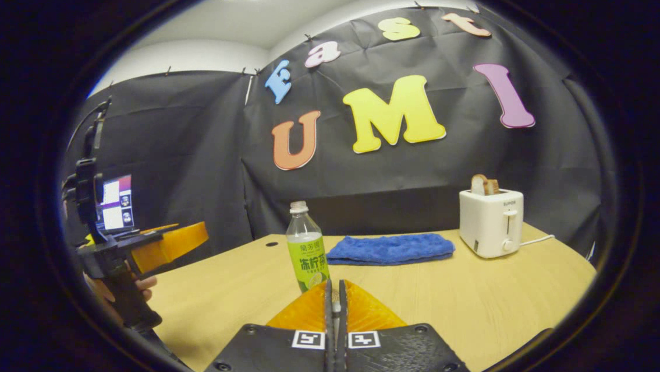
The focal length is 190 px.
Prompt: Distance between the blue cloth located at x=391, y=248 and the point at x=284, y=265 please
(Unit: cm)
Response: 32.0 centimetres

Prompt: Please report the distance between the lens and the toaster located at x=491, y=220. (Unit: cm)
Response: 27.4 centimetres

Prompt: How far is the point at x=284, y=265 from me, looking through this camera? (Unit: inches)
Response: 19.6 inches

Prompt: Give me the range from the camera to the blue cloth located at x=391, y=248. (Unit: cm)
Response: 47.5 centimetres

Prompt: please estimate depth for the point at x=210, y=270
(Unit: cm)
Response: 46.9 centimetres

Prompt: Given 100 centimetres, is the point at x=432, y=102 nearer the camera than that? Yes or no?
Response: yes

